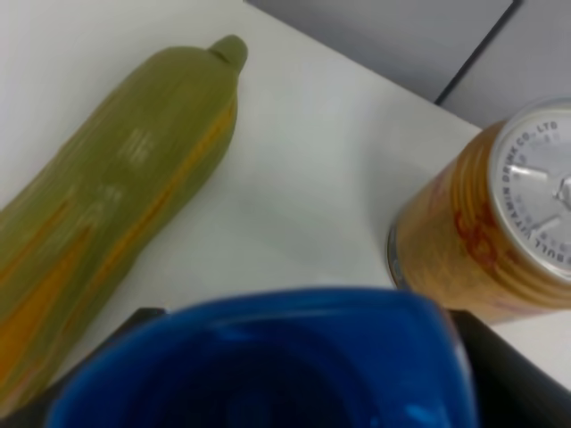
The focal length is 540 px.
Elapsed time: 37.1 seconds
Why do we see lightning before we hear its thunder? Light travels much faster than sound, so the flash reaches us first.
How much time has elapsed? The elapsed time is 37.1 seconds.
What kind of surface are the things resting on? They are on a plain white surface.
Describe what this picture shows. A long green and orange-yellow object that looks like a vegetable and a gold can sit on a white surface, with a blurry blue object close to the camera.
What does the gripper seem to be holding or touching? A blurry, shiny blue object
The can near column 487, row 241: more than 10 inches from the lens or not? Nope.
